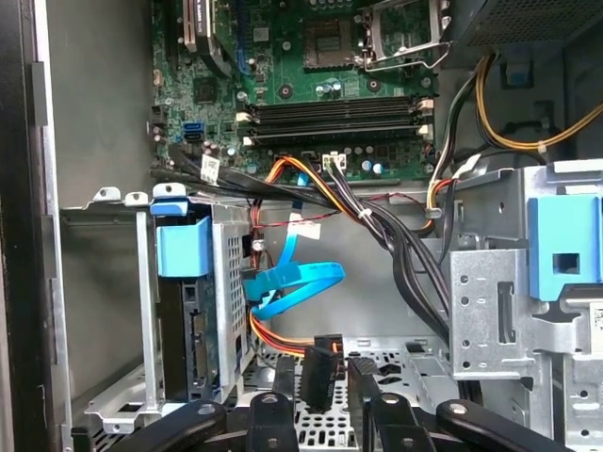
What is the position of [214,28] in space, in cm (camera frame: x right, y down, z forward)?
(-5.9, -13.9, 25.6)

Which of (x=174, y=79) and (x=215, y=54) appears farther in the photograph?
(x=174, y=79)

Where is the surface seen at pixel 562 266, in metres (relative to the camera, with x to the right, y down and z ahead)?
(0.114, 0.016, 0.161)

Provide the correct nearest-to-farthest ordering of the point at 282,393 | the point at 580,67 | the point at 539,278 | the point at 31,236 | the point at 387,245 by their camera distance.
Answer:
1. the point at 282,393
2. the point at 539,278
3. the point at 31,236
4. the point at 387,245
5. the point at 580,67

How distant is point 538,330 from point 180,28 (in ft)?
1.123

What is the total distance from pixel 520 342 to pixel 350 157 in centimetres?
19.2

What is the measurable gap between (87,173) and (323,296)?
0.700ft

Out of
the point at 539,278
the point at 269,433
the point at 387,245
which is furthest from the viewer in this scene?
the point at 387,245

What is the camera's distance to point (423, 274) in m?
0.233

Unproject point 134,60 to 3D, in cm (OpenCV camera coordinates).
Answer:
(-13.7, -14.1, 30.7)

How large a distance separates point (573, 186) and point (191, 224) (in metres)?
0.182

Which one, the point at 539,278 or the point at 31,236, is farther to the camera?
the point at 31,236

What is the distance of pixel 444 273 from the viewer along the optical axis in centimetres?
24.6

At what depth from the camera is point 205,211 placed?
20.7 centimetres

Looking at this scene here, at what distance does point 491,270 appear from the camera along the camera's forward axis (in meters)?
0.170

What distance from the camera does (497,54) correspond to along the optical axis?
28.8 centimetres

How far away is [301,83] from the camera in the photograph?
12.62 inches

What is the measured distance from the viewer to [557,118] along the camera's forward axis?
30.7 centimetres

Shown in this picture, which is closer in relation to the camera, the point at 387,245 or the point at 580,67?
the point at 387,245

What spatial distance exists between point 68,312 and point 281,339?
0.431 feet

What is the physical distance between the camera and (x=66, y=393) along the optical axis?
18.9cm

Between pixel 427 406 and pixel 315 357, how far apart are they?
0.361 feet

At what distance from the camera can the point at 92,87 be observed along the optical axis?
0.253 m
